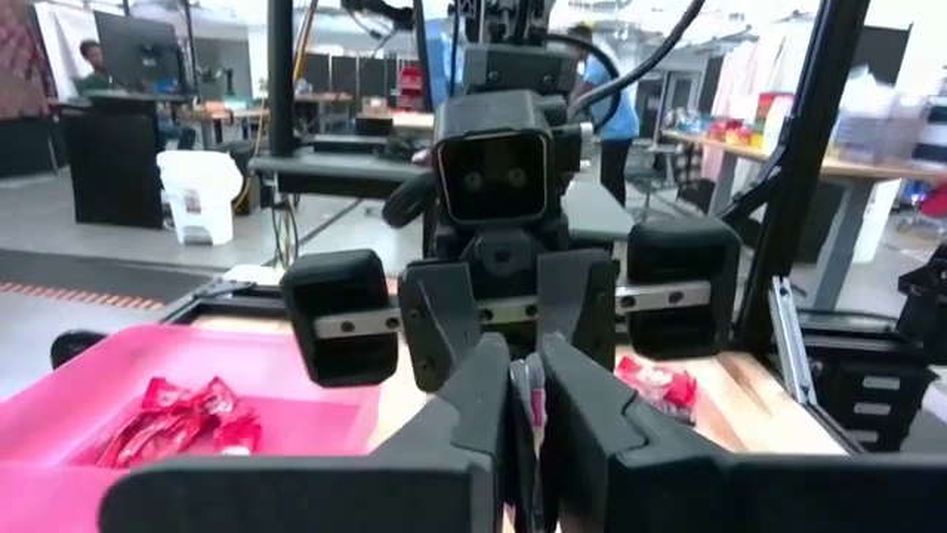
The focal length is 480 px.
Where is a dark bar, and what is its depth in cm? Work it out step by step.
Position in the image: (810, 110)
Edge pixels: (781, 169), (818, 180)
Size in the image = √((818 - 781)² + (180 - 169)²) = 39 px
Real size ≈ 4.5 cm
Distance = focal length · real size / size in the image = 480 · 4.5 / 39 = 55.4 cm
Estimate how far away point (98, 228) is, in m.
3.59
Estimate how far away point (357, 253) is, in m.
0.20
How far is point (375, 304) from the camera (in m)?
0.21
